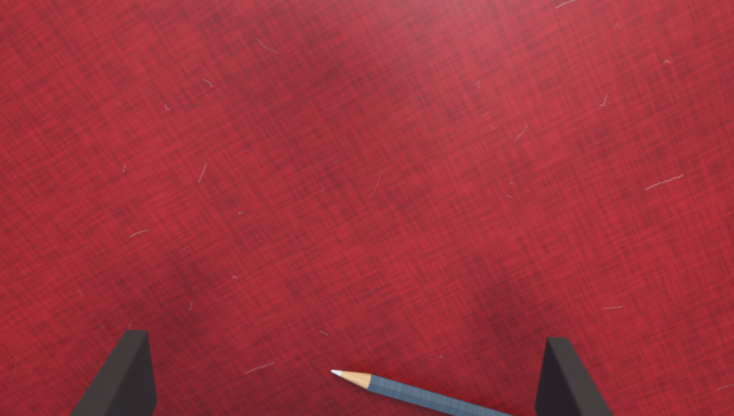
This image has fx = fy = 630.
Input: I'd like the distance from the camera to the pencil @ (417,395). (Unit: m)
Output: Roughly 0.295 meters.
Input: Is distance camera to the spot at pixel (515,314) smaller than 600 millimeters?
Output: Yep
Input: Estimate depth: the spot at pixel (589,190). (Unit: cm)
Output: Its depth is about 26.2 centimeters.
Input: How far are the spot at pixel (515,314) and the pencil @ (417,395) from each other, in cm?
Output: That's roughly 6.0 centimeters.
